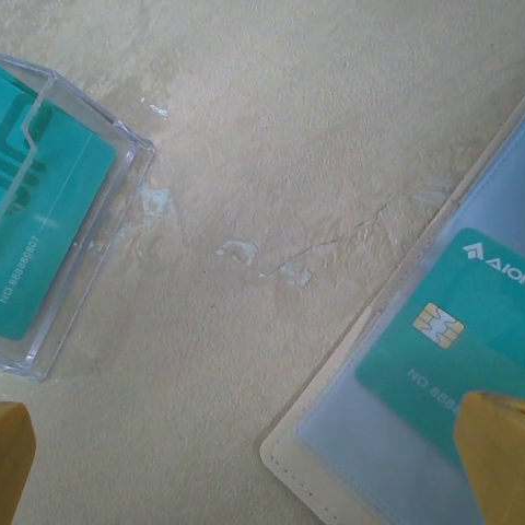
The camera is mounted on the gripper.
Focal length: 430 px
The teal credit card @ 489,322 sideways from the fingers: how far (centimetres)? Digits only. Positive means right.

6.8

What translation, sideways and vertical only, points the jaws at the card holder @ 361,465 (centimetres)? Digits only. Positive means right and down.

[3.5, 3.5]

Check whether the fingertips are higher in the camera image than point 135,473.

yes

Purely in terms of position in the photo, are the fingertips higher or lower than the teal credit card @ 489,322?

lower

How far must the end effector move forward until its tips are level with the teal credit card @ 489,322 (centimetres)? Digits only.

2.7

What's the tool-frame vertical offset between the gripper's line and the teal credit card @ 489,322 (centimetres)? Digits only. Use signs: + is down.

-0.6

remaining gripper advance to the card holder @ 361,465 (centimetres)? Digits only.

1.5

